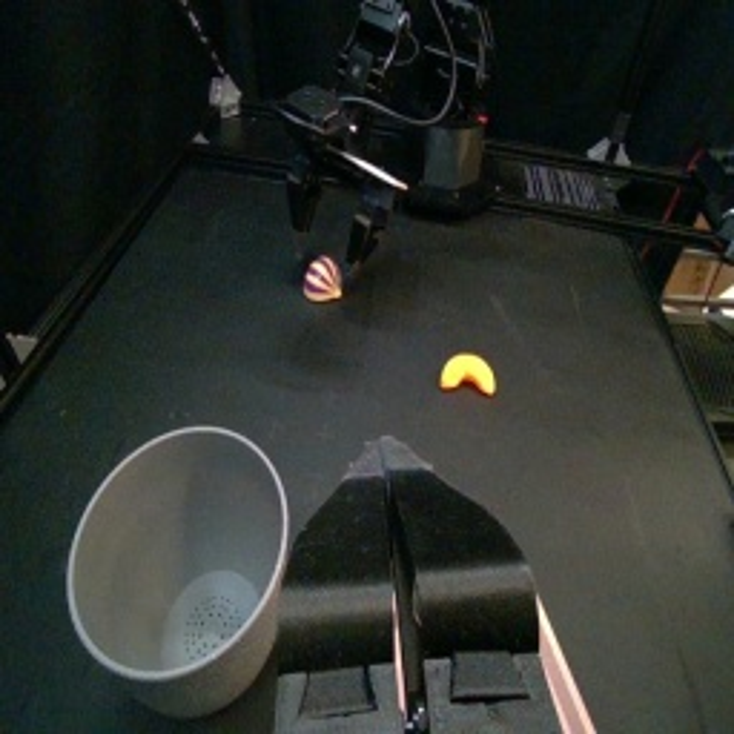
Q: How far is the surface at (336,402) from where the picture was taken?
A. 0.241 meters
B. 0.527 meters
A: B
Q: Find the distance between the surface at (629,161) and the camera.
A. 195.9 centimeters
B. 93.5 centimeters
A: B
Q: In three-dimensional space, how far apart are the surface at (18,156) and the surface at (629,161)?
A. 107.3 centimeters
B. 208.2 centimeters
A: A
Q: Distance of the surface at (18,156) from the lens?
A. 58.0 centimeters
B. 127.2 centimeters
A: A
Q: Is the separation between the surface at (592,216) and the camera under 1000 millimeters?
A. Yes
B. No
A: A
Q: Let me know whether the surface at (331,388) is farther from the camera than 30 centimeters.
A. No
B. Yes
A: B
